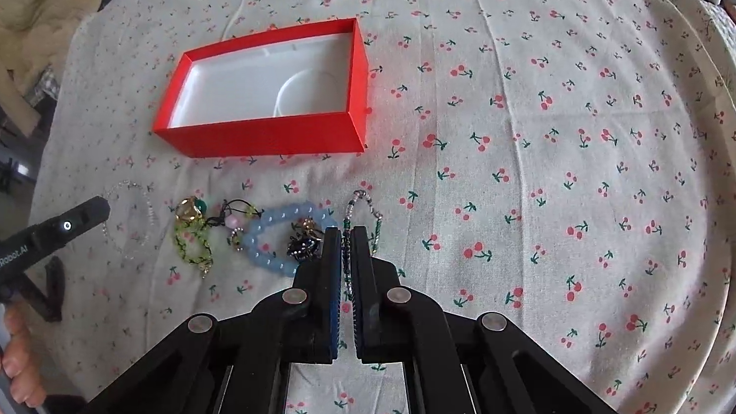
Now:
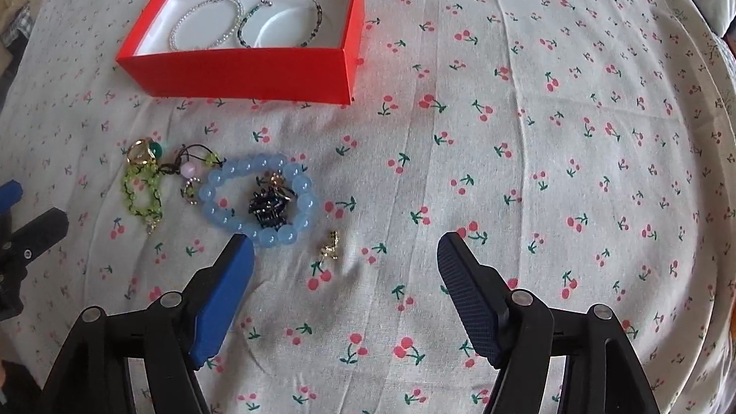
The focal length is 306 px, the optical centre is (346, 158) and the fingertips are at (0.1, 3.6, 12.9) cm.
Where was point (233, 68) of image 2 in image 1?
[260, 132]
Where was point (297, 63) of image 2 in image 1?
[312, 125]
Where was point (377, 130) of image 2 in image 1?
[388, 172]
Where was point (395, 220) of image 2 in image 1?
[410, 249]
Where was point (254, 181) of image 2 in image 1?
[290, 226]
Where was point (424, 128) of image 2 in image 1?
[428, 166]
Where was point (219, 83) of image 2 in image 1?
[248, 144]
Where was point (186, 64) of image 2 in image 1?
[218, 132]
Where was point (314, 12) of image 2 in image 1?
[322, 73]
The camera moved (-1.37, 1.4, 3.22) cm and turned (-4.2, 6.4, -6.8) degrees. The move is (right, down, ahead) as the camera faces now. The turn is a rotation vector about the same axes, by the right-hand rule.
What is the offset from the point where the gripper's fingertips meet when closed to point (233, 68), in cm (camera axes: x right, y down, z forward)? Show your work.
Same point in image 1: (260, 132)
Lens distortion: too large to triangulate
Depth by eye ~ 17.7 cm
Right of the camera ~ -7.1 cm
Down from the camera ~ -5.6 cm
From the fingertips = (right, down, depth) - fingertips = (-7.1, -5.6, 17.7) - (0.1, 3.6, 12.9) = (-7.2, -9.2, 4.8) cm
Between the fingers? no
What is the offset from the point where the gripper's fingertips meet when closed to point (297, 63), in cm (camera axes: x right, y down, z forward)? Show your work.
Same point in image 1: (312, 125)
Lens distortion: too large to triangulate
Depth by eye ~ 16.7 cm
Right of the camera ~ -2.8 cm
Down from the camera ~ -5.4 cm
From the fingertips = (right, down, depth) - fingertips = (-2.8, -5.4, 16.7) - (0.1, 3.6, 12.9) = (-2.9, -9.0, 3.8) cm
Between the fingers? no
